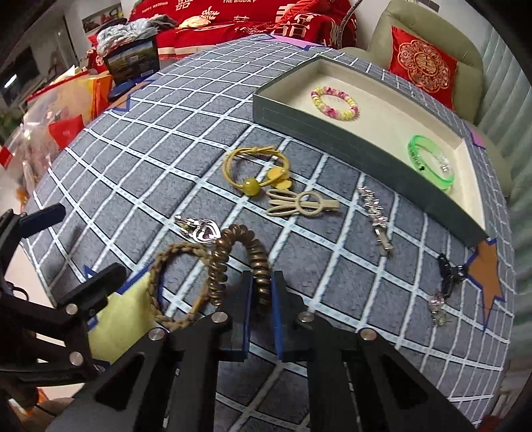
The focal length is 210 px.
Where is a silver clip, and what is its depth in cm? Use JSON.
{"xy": [203, 231], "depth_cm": 14.2}
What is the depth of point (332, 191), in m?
0.16
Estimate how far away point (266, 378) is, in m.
0.10
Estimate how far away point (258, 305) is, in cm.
12.2
